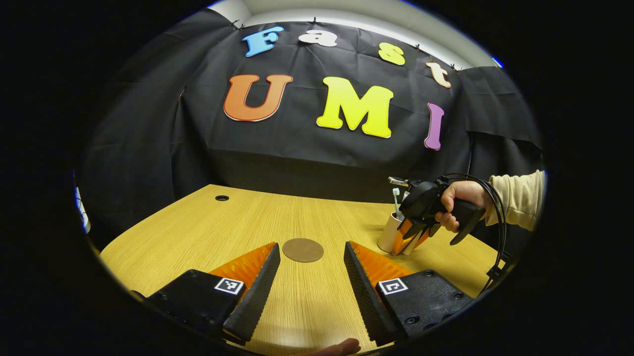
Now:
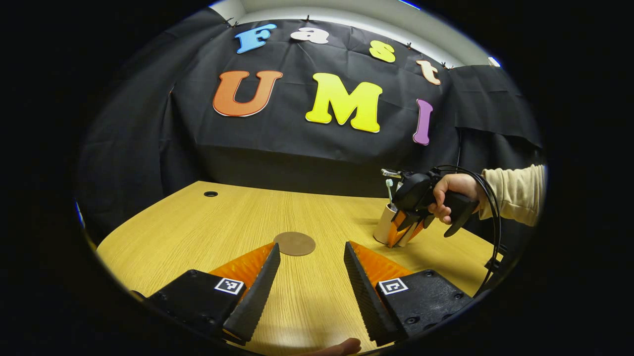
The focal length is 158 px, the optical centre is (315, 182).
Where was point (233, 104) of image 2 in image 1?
[243, 108]
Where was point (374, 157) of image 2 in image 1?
[385, 163]
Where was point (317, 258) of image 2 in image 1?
[324, 264]
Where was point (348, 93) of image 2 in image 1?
[359, 97]
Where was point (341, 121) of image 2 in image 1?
[352, 126]
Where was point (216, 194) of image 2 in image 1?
[227, 198]
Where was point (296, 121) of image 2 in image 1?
[307, 126]
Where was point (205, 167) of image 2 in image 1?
[217, 171]
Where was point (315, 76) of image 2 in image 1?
[325, 80]
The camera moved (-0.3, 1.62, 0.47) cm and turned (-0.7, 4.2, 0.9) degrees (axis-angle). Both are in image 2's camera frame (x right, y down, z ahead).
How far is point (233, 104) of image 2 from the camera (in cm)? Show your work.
Match in image 1: (243, 108)
Lens distortion: too large to triangulate
Estimated depth ≈ 49.7 cm
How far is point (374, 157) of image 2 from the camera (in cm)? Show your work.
Match in image 1: (385, 163)
Lens distortion: small
With the camera's turn undone = (385, 163) rotated by (0.7, -4.2, -0.9) degrees = (371, 161)
Parallax in y = 161 - 157 = 4 px, too small to triangulate
Estimated depth ≈ 66.5 cm
